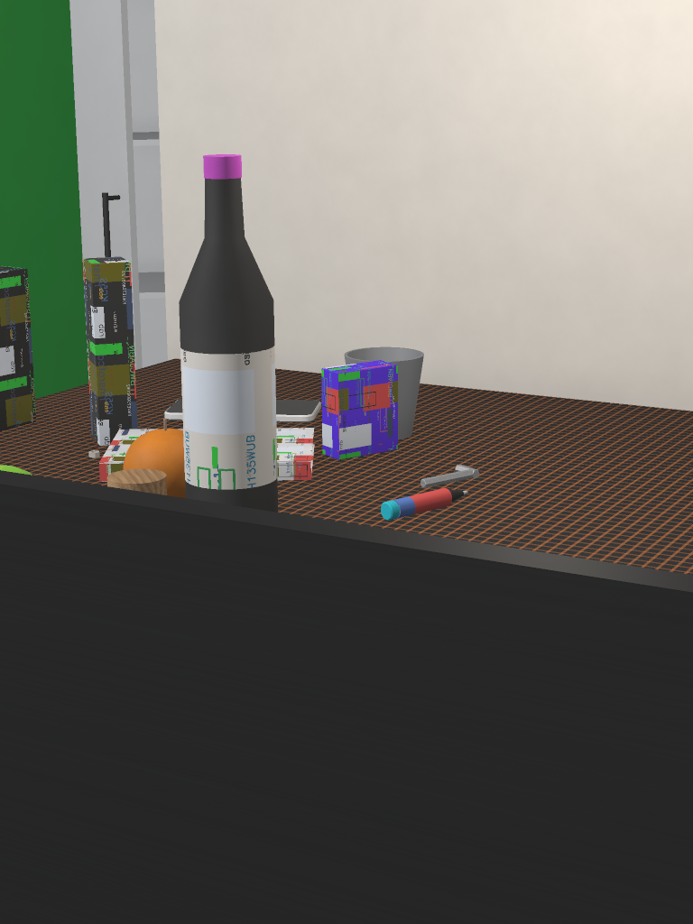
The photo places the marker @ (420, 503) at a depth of 1.35 metres.
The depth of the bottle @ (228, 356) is 1.26 metres.
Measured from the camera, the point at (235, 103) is 1.93 metres away.
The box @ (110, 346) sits 1.58 metres from the camera.
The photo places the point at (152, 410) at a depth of 1.76 metres.
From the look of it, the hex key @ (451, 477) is 1.45 metres from the camera.
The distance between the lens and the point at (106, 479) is 1.47 metres.
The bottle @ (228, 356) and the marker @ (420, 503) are 0.21 metres apart.
